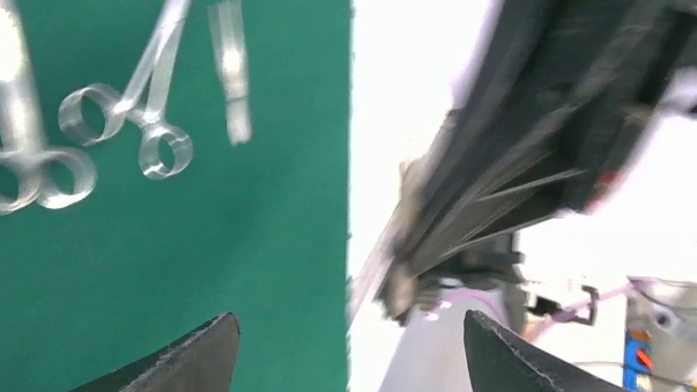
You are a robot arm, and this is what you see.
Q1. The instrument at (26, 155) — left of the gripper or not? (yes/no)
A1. yes

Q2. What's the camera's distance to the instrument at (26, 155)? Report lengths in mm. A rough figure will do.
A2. about 228 millimeters

